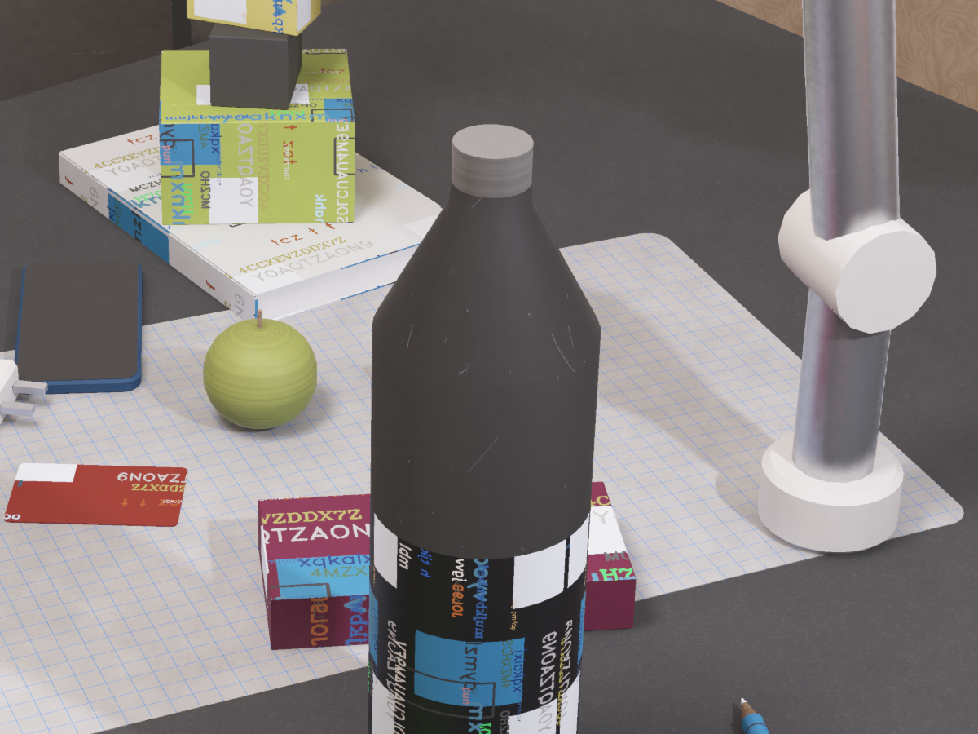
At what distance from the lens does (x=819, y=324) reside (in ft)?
4.14

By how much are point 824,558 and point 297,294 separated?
1.183ft

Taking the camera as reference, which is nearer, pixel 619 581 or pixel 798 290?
pixel 619 581

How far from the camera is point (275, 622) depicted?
121.5 cm

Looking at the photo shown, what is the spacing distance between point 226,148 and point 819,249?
42.3 cm

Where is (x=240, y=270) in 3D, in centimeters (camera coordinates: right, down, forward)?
(-14.1, -5.5, 150.0)

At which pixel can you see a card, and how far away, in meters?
(97,495), 1.331 meters

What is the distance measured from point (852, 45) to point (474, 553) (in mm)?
314

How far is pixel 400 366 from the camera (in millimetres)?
992

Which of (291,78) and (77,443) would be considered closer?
(77,443)

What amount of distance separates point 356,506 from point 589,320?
299 mm

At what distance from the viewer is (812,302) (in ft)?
4.15

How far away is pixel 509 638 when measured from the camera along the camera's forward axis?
104.0 centimetres

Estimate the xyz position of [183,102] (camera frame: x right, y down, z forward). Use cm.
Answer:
(-17.7, -15.3, 153.7)

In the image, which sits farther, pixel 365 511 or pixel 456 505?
pixel 365 511

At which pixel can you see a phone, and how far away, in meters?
[81, 325], 1.465 meters

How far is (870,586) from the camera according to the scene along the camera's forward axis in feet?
4.21

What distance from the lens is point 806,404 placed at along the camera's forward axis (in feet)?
4.23

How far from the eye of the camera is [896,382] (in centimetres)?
145.6
